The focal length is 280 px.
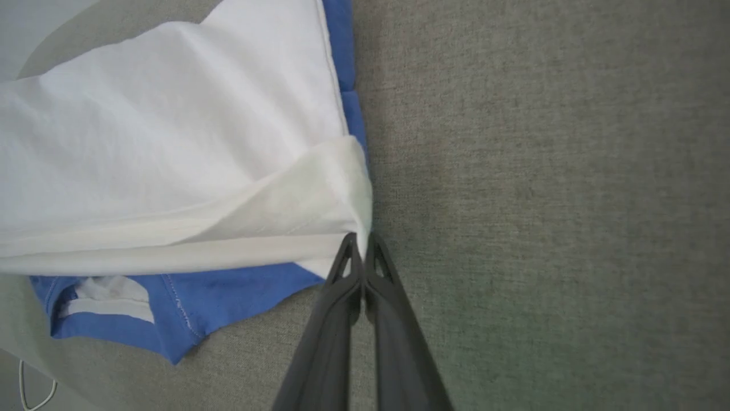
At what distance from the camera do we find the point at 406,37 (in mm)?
145

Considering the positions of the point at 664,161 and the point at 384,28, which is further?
the point at 384,28

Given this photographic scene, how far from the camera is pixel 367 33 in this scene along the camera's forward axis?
0.507 feet

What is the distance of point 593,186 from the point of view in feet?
0.341

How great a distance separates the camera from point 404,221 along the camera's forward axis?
126 mm

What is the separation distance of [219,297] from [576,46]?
21.8 centimetres

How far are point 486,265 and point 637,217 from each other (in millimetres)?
55

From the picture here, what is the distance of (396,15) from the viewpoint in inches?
5.96

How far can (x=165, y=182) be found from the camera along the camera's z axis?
175mm

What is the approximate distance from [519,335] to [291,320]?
0.339 ft

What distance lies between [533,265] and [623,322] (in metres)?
0.034

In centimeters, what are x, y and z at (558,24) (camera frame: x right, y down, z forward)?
(8.7, -8.0, 12.2)

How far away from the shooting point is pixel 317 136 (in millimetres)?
141

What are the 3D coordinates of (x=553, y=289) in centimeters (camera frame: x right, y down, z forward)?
(7.0, 3.2, 10.3)

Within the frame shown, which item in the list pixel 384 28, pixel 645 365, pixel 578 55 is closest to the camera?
pixel 645 365

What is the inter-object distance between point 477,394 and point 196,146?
0.196m

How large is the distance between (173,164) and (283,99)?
86 millimetres

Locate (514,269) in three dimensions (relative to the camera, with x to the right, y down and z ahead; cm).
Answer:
(5.8, 2.5, 10.8)

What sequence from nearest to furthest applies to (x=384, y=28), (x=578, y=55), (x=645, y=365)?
(x=645, y=365), (x=578, y=55), (x=384, y=28)

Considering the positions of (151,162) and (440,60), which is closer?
(440,60)

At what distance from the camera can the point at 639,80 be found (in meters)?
0.106

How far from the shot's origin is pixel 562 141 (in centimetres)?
11.0

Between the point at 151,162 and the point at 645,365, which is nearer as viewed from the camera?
the point at 645,365
